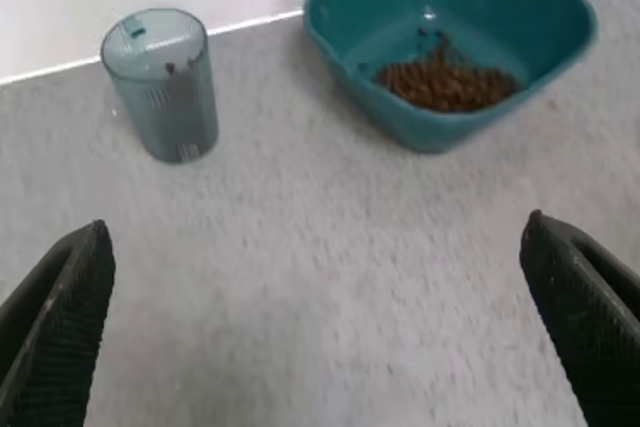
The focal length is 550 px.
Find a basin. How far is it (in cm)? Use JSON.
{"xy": [557, 22], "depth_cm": 47.4}
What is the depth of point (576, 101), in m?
0.511
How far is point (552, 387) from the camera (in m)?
0.386
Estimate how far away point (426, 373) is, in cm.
39.7
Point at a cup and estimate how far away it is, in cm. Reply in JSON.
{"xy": [159, 84], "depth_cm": 40.8}
